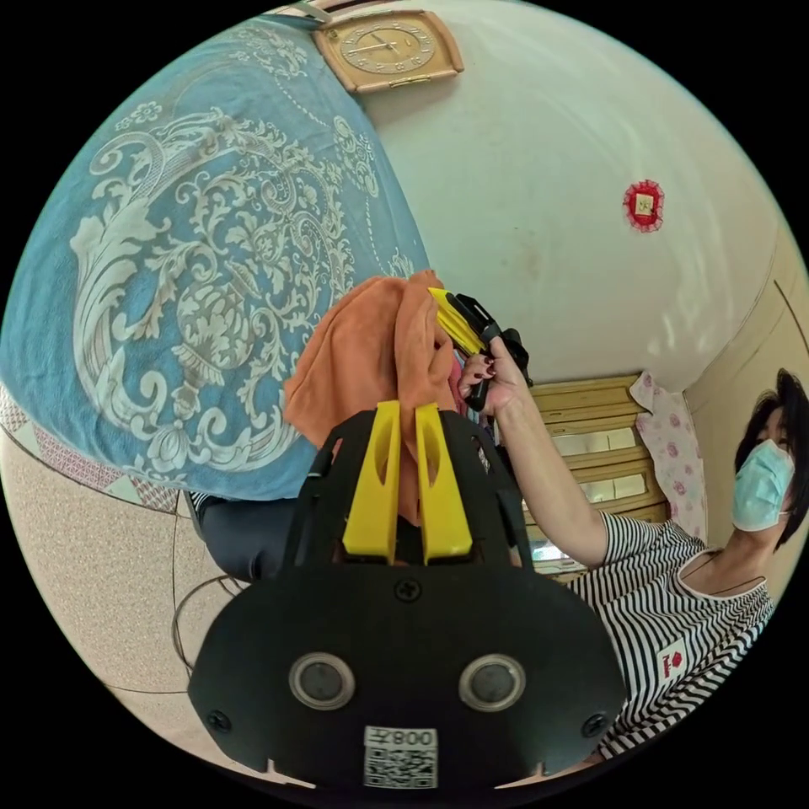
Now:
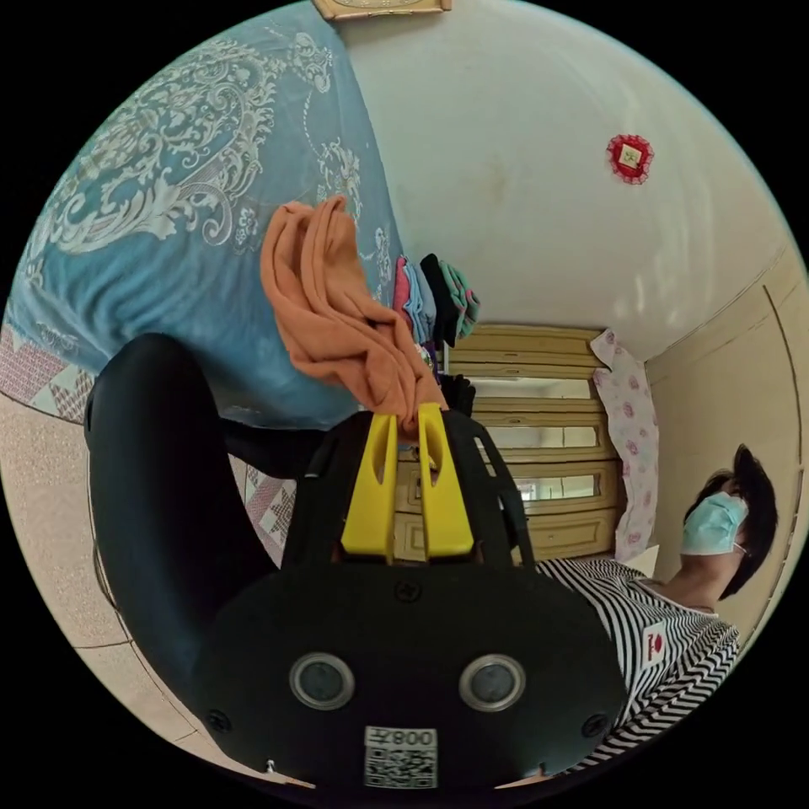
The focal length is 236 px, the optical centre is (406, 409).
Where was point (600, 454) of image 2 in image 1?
[649, 500]
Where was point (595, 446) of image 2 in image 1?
[644, 492]
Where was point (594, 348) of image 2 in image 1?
[634, 394]
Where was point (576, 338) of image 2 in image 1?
[616, 387]
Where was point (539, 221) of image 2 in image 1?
[572, 288]
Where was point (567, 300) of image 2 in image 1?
[603, 353]
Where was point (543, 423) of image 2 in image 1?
[593, 478]
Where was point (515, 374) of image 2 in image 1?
[561, 433]
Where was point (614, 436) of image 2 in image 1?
[661, 480]
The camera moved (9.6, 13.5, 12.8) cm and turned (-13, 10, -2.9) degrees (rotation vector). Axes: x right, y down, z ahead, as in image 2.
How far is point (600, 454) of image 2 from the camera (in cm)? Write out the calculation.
Match in image 1: (649, 500)
Lens distortion: too large to triangulate
Depth by eye: about 163.5 cm
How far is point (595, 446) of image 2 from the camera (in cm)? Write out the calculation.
Match in image 1: (644, 492)
Lens distortion: too large to triangulate
Depth by eye: about 166.4 cm
